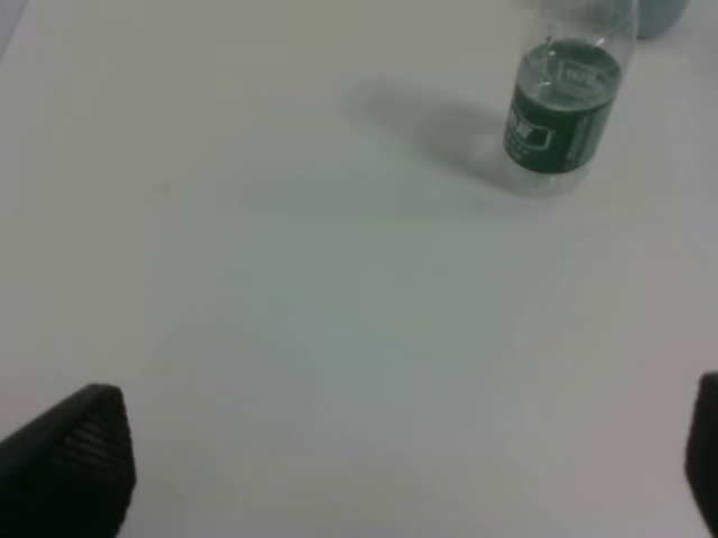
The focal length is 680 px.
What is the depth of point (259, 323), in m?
0.353
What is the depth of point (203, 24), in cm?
52.9
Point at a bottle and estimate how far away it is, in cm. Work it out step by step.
Pixel: (581, 42)
Edge pixels: (517, 76), (610, 107)
Size in the image = sqrt((610 - 517)^2 + (107 - 76)^2) = 98 px
Actual size ≈ 5.1 cm
Distance from the camera = focal length * actual size / size in the image = 680 * 5.1 / 98 = 35.4 cm
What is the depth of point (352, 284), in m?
0.367
